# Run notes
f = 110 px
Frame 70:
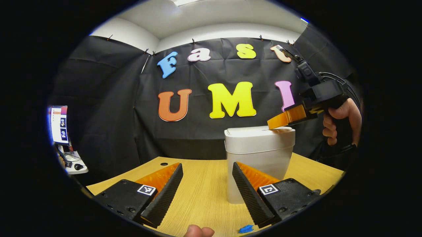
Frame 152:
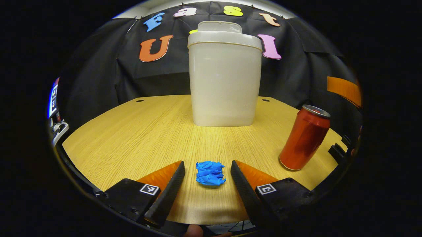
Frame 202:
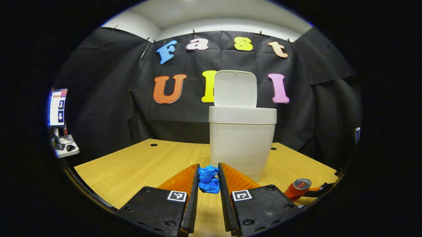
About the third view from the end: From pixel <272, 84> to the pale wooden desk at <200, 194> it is 88 centimetres.
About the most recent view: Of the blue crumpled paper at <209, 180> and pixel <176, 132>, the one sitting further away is pixel <176, 132>.
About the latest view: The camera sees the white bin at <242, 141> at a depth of 24 centimetres.
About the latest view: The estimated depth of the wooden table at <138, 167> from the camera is 32 centimetres.
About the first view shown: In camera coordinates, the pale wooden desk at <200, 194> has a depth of 31 centimetres.
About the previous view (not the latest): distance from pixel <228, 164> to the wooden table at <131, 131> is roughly 27 centimetres
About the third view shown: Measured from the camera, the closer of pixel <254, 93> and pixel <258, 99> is pixel <254, 93>.
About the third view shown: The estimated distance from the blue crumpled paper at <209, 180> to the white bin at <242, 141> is 16 centimetres.
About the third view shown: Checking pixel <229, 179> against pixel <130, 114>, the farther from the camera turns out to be pixel <130, 114>.
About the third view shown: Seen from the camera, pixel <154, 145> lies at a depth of 62 centimetres.
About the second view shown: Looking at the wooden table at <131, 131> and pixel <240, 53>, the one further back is the wooden table at <131, 131>.
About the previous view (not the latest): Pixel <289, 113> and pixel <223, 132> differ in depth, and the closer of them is pixel <223, 132>.
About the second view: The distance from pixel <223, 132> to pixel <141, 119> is 29 centimetres.
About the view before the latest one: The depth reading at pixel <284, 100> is 67 centimetres.
